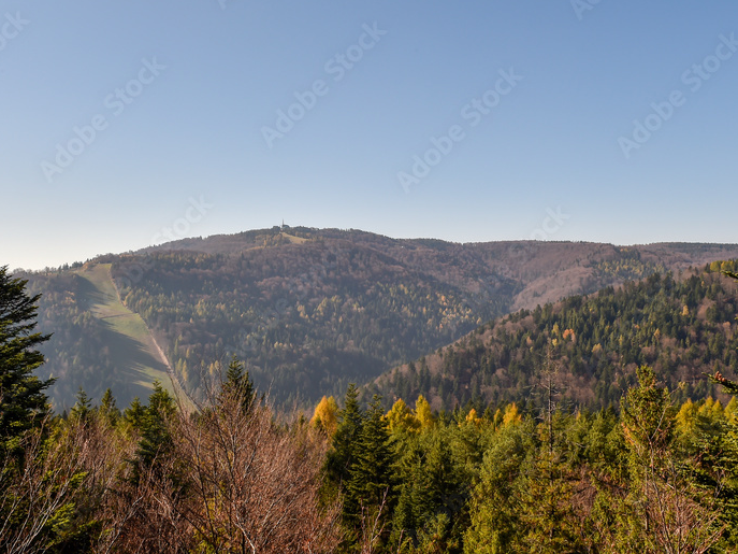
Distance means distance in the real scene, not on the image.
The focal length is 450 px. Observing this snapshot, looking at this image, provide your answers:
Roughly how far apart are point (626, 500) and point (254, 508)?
12647 millimetres

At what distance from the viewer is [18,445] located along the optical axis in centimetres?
1438

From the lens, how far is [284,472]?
14268mm

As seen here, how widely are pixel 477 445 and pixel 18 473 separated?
3186cm

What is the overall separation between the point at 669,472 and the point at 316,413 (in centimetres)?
5126

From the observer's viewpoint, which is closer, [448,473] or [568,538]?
[568,538]

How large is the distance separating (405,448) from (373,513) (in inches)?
613

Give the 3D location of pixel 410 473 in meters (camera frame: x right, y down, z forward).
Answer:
(2.70, 12.49, 27.90)

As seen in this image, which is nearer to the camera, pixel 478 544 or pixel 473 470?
pixel 478 544

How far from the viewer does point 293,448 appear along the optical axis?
19431mm

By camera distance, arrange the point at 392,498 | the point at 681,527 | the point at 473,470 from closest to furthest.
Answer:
the point at 681,527, the point at 392,498, the point at 473,470

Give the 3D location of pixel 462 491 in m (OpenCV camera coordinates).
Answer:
(6.42, 14.65, 29.92)

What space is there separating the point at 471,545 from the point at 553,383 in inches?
942

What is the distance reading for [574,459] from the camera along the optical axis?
30.6 meters

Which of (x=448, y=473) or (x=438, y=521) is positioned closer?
(x=438, y=521)

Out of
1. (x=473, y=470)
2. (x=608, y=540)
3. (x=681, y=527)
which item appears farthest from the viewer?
(x=473, y=470)

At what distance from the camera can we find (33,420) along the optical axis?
15552mm

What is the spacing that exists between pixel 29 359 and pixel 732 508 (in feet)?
71.8

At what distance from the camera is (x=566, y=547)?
19297 mm

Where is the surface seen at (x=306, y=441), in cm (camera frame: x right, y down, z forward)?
(-408, 1106, 2985)

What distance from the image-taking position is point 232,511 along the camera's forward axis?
337 inches

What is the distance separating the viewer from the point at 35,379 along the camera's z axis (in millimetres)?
16214

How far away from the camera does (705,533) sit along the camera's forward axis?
1038cm
